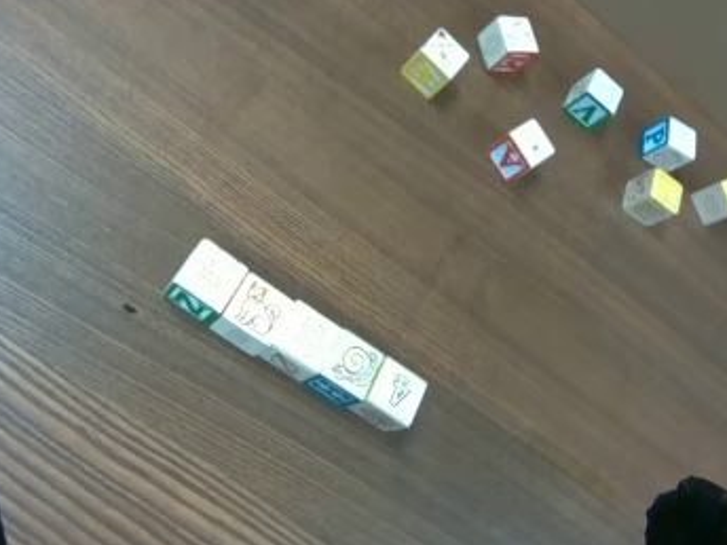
Still short of the green-marked cube at pixel (203, 284) after the jaws advance 0.4 m straight ahead?
Answer: Nope
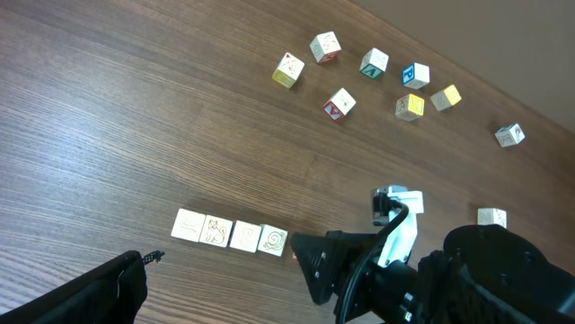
Still short of the yellow cube at pixel (410, 103) after the jaws advance 0.8 m straight ahead?
Answer: Nope
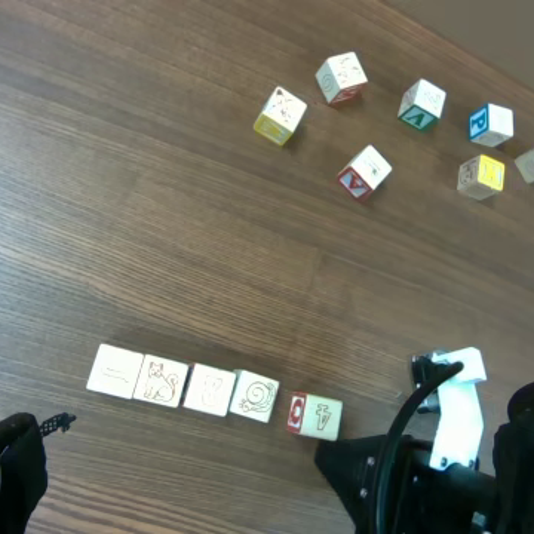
Still short of the yellow cube at pixel (481, 171) after the jaws advance 0.16 m straight ahead?
Answer: Yep
